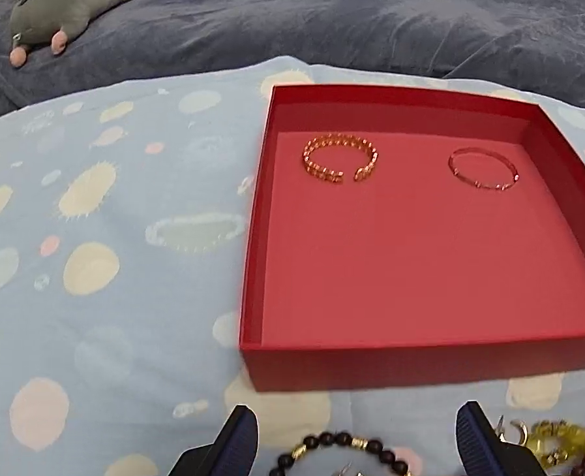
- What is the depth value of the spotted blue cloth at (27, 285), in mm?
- 257 millimetres.
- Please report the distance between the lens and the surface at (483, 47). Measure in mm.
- 759 millimetres.
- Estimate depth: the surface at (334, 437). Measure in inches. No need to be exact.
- 7 inches.
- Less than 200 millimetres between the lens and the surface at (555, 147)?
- No.
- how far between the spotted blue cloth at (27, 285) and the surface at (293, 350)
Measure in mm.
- 227 millimetres.
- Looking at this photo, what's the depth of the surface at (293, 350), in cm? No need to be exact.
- 16 centimetres.
